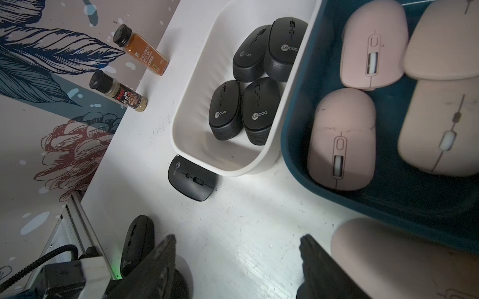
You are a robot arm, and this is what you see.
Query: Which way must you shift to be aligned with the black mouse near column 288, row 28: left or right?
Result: right
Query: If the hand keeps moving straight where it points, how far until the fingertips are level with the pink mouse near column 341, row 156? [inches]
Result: 3
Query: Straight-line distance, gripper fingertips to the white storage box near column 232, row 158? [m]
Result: 0.17
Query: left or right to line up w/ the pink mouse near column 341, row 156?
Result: right
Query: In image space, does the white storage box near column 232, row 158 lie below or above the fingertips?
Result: above
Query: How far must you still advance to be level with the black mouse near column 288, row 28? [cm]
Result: 21
